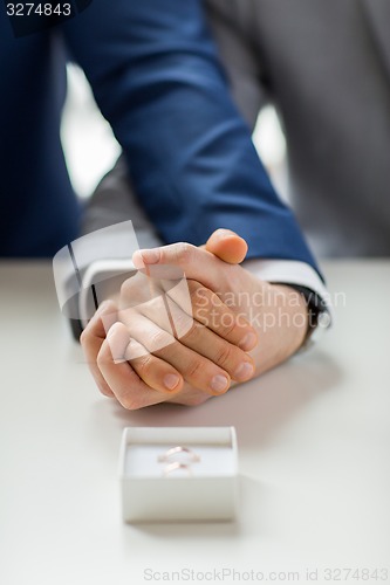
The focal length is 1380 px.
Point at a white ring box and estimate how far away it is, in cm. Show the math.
Pixel: (178, 474)
Endpoints: (120, 475), (237, 472)
Size in the image = sqrt((237 - 120)**2 + (475 - 472)**2) = 117 px
Physical size ~ 6.0 cm
Distance from the camera = focal length * physical size / size in the image = 1380 * 6.0 / 117 = 70.8 cm
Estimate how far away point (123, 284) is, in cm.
76.7
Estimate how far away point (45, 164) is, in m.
1.035
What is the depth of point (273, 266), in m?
0.896
